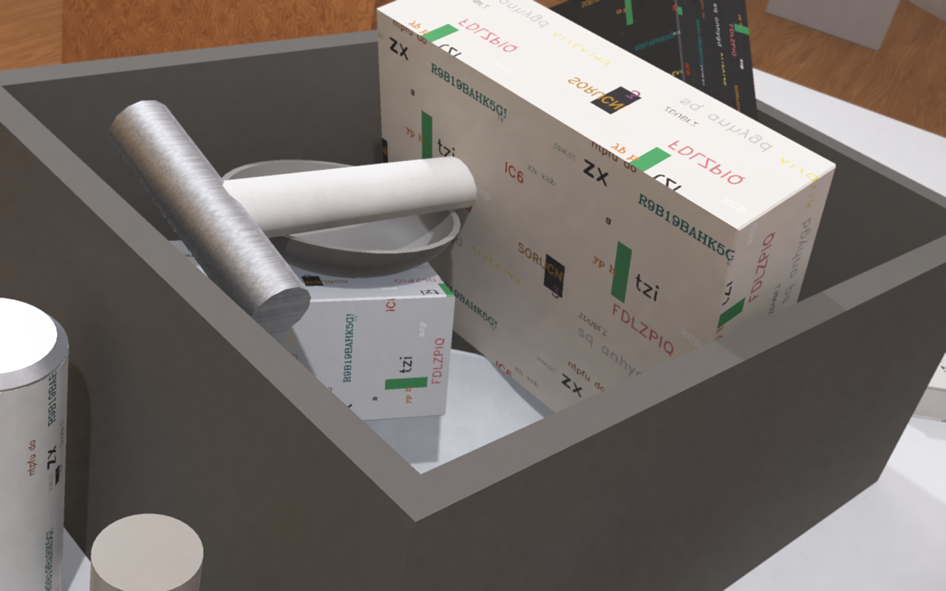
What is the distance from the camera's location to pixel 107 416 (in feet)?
1.460

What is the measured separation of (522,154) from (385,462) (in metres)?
0.202

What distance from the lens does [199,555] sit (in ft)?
1.050

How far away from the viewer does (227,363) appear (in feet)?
1.205

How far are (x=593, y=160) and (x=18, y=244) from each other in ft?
0.777

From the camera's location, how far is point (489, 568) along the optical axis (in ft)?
1.187

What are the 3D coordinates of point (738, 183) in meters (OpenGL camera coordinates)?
(0.101, 0.043, -0.436)

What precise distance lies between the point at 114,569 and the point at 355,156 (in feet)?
1.215

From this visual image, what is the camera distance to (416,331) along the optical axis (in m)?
0.503

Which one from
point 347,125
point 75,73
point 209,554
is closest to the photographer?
point 209,554

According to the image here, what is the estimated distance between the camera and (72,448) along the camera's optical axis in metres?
0.478

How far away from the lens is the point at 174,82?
1.758 ft

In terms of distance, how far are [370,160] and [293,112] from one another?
0.071m

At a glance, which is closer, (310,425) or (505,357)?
(310,425)

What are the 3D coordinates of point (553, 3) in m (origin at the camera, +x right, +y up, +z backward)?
(0.237, 0.865, -3.388)

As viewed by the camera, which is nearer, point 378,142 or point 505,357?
point 505,357

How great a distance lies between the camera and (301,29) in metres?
1.727
